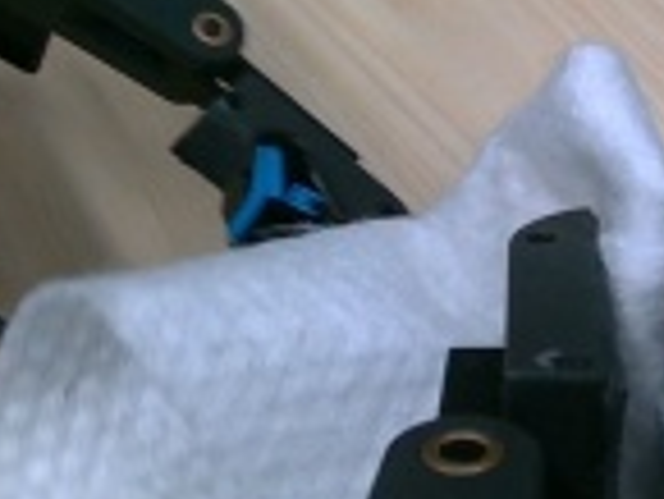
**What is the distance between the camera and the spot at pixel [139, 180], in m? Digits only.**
0.22

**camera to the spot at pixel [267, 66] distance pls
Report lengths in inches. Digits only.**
9

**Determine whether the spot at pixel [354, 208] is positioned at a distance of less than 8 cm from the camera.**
no

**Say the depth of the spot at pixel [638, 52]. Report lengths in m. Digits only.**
0.23

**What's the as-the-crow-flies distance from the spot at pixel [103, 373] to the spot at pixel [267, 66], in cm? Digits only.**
14

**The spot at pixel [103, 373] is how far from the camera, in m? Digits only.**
0.11

